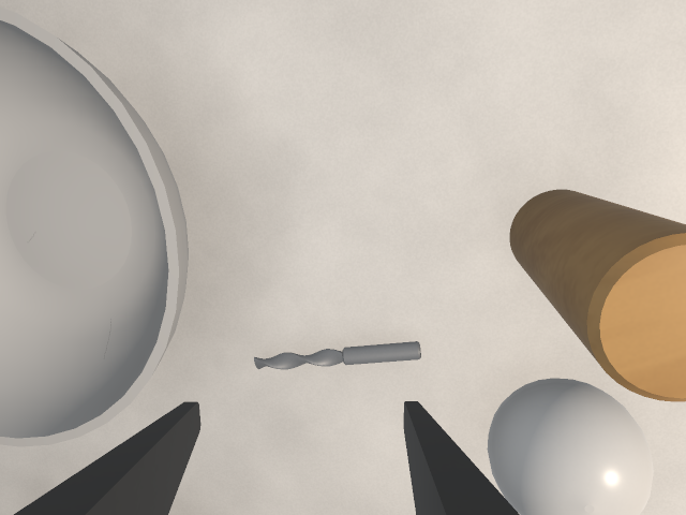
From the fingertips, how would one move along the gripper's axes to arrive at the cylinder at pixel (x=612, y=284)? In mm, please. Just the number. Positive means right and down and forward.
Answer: 51, -33, -17
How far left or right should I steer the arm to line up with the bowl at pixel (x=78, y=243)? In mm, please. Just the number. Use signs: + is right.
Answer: -89
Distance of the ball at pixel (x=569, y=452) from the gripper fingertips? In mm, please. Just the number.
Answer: 74
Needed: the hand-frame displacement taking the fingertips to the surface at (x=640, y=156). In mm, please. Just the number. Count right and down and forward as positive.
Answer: 96, -52, 55
